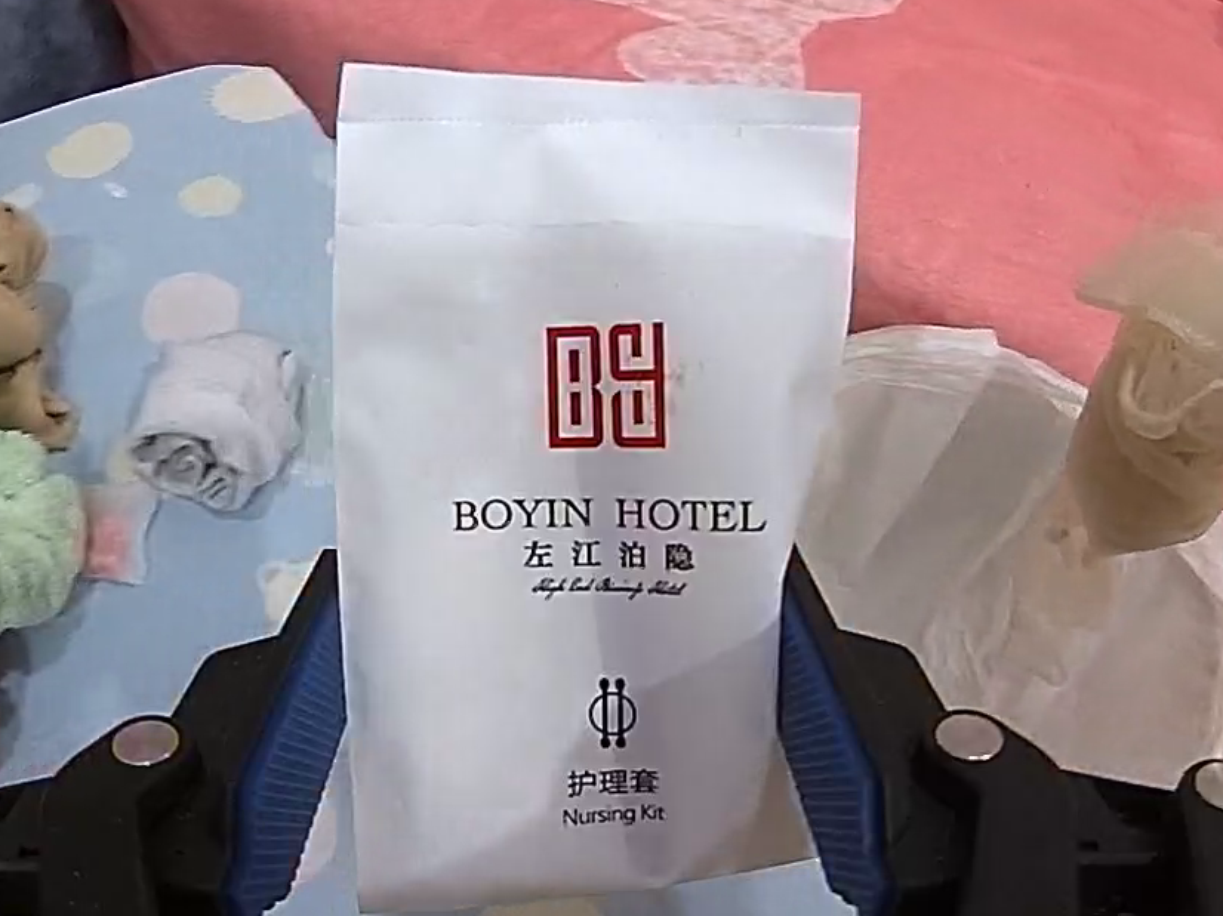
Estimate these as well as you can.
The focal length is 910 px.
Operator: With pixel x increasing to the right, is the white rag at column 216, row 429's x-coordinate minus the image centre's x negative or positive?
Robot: negative
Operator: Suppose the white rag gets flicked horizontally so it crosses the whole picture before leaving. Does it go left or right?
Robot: right
